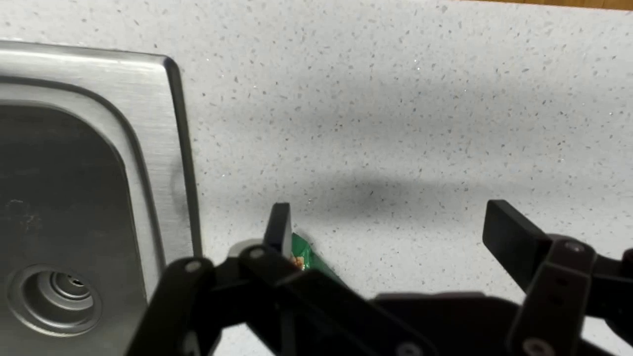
depth of point 375,222	28.7 centimetres
measured depth of the packet seen at 302,251	27.7 centimetres
point 360,58 range from camera	23.6 centimetres
